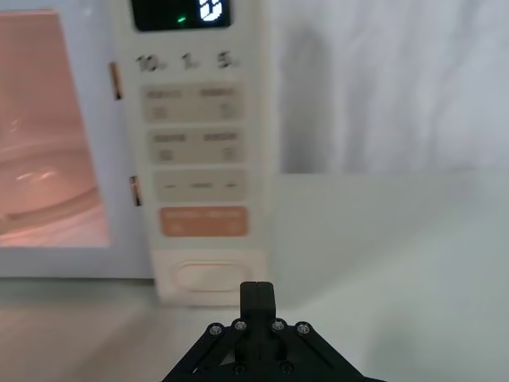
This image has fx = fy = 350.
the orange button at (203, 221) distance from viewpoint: 23 centimeters
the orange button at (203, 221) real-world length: 6 centimeters
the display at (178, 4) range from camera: 18 centimeters
